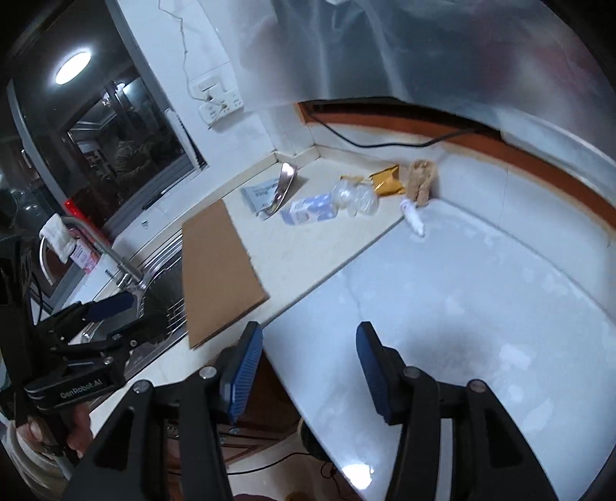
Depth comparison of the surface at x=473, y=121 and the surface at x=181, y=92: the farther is the surface at x=181, y=92.
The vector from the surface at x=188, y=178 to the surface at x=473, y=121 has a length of 30 inches.
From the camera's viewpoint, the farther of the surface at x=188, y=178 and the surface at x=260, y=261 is the surface at x=188, y=178.
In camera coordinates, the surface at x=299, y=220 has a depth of 17 inches.
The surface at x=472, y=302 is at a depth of 9 inches.
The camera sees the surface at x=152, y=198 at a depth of 27 inches.
